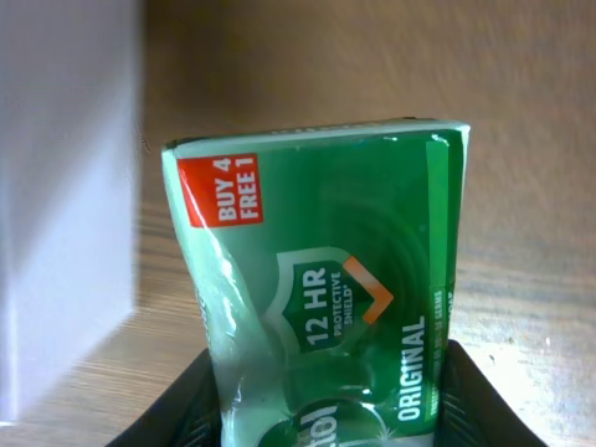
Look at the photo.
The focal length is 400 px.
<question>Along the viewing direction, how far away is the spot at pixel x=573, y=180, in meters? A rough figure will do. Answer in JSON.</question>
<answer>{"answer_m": 0.19}</answer>
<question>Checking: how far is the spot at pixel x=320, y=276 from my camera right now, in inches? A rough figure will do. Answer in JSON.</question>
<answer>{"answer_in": 3}</answer>
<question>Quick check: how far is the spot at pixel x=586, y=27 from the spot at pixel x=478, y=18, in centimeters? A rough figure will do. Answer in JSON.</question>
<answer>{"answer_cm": 5}</answer>
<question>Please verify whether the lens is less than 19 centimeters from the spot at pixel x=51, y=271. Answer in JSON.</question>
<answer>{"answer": true}</answer>
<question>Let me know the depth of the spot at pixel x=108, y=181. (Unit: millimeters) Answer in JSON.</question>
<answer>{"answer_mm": 189}</answer>
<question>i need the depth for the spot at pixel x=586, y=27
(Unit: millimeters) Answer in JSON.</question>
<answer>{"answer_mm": 176}</answer>
